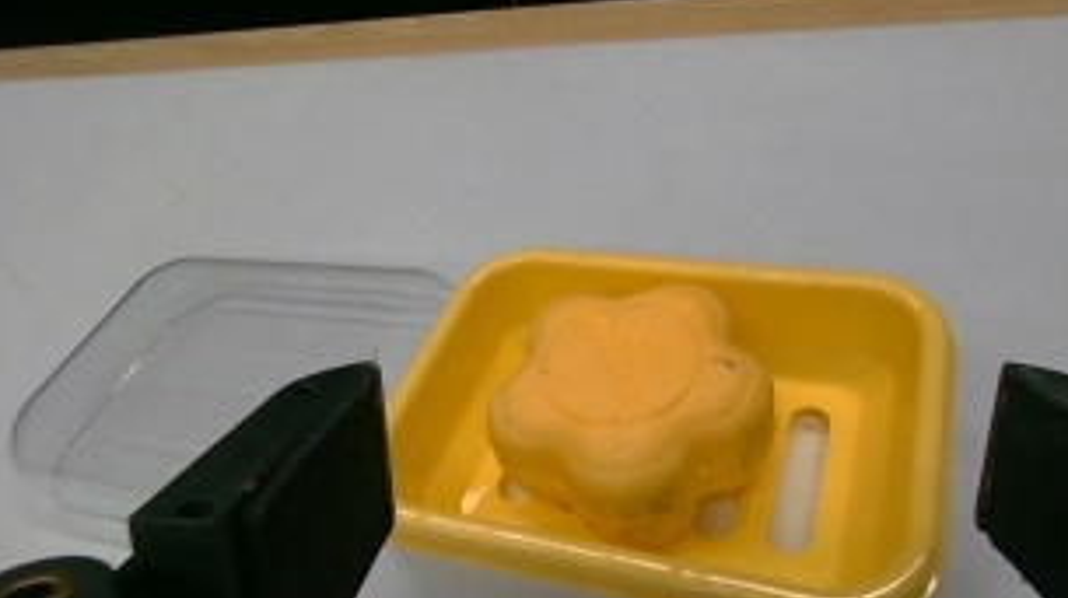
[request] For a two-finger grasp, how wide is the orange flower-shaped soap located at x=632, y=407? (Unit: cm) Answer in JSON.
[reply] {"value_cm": 5.8}
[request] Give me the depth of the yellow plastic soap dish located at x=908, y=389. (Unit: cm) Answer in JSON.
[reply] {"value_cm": 17.1}
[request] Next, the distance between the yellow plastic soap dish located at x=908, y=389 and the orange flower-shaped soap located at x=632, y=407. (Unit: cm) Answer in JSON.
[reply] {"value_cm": 6.3}
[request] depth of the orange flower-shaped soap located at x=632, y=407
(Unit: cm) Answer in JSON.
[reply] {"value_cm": 16.1}
